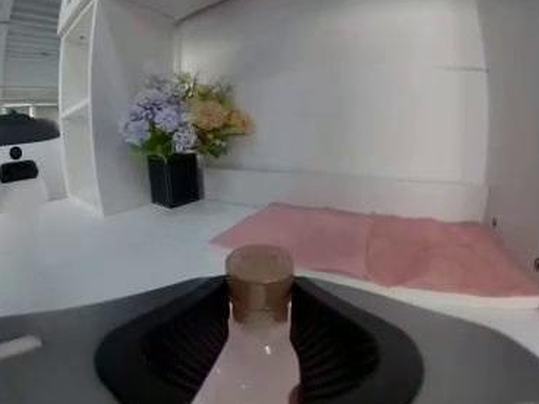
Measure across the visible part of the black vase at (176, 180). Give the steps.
Real span ≈ 11.5 cm
Edge pixels: (150, 182), (198, 179)
Apparent span = √((198 − 150)² + (182 − 179)²) = 48 px
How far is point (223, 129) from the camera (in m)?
0.464
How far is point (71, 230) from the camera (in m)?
0.337
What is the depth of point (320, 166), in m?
0.422
